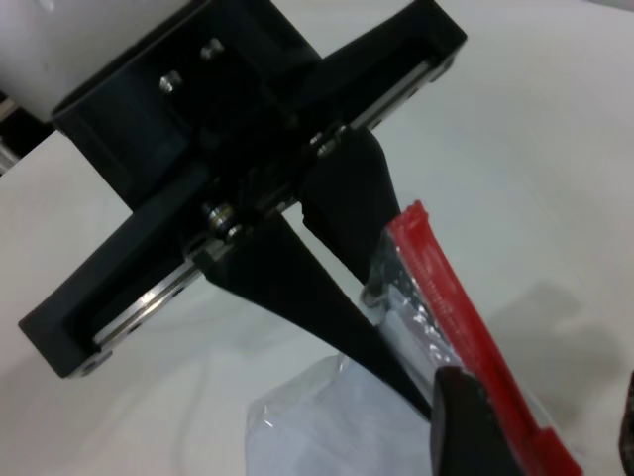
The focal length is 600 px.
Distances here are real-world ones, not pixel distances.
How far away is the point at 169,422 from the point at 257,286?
24.7cm

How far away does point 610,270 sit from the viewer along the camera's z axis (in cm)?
30.1

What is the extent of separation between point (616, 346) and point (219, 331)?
0.768 ft

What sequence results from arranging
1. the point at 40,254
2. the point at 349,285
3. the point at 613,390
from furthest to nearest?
the point at 40,254 > the point at 349,285 > the point at 613,390

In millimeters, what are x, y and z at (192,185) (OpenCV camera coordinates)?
(-29, -14, 147)

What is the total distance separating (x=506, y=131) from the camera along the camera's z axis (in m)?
0.393

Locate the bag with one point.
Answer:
[381, 288]

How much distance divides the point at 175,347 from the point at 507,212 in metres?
0.231

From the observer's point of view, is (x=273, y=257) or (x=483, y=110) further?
(x=483, y=110)

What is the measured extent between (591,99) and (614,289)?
0.460ft

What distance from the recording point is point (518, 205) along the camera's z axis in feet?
1.158

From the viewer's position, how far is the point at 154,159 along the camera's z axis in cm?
14.8

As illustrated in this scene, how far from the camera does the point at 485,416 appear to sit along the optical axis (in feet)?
0.334

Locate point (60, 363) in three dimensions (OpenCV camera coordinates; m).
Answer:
(-0.061, 0.029, 0.148)

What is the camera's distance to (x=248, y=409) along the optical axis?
1.152 ft

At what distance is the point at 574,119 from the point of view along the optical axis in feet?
1.222

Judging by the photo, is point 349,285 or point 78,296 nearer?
point 78,296

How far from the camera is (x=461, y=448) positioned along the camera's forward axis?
0.093m
